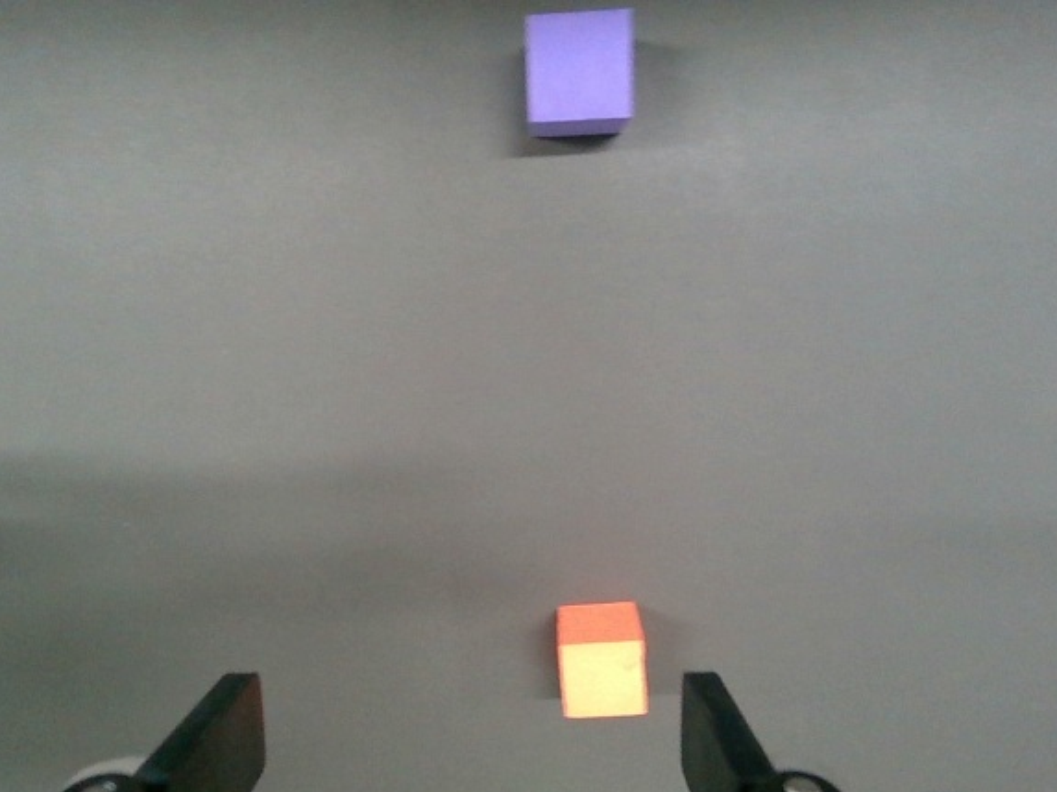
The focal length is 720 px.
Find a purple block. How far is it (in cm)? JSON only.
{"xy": [577, 50], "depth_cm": 42.8}
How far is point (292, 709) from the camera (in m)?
0.620
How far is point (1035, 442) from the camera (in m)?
0.528
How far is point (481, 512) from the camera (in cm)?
56.5
